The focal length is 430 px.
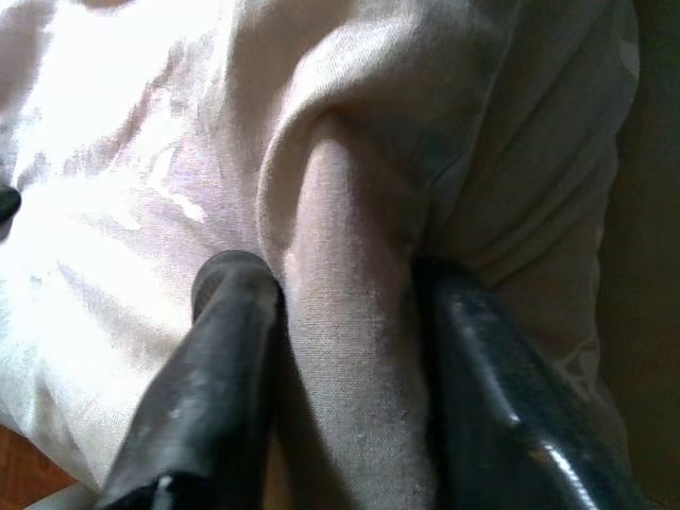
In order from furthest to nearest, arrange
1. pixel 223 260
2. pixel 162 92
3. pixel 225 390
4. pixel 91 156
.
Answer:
pixel 91 156, pixel 162 92, pixel 223 260, pixel 225 390

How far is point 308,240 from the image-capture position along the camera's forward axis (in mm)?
74

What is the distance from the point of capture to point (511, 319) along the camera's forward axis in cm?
7.0

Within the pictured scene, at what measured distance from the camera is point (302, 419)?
0.07 m

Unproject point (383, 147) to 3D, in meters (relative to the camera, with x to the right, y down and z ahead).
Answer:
(0.008, -0.018, 0.075)

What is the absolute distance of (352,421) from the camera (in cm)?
6.6

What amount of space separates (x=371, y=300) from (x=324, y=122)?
3.1cm

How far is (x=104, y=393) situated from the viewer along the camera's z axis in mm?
117

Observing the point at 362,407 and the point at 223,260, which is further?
the point at 223,260

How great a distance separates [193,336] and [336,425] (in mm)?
26

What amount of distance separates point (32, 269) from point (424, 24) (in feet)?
0.63

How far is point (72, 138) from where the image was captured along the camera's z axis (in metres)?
0.19

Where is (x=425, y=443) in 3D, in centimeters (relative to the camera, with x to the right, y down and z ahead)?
(1.4, 3.1, 6.7)

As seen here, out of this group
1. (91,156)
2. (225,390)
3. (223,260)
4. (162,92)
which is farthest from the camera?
(91,156)

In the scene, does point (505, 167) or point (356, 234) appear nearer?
point (356, 234)

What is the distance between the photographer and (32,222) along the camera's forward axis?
0.20m

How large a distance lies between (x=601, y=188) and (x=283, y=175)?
81 millimetres

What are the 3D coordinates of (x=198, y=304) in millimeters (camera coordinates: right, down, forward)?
(-29, 11, 86)

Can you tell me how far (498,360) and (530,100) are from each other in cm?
6.0

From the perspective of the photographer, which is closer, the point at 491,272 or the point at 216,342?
the point at 216,342

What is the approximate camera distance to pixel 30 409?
15.5 cm

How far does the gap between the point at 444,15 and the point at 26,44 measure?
0.853ft

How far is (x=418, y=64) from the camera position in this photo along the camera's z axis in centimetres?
7.0
